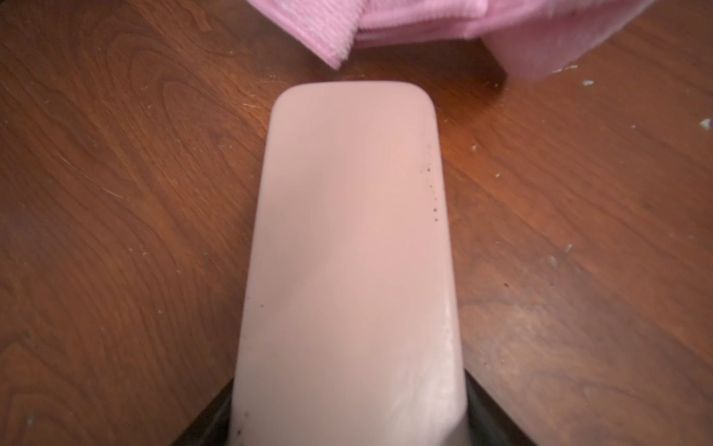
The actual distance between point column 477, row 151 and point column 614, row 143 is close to 6.8cm.
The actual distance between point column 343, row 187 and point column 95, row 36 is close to 22.2cm.
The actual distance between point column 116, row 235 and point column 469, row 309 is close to 17.9cm.
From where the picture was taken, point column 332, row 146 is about 10.3cm away.
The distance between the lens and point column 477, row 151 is 13.0cm.
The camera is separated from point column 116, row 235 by 13.0cm.
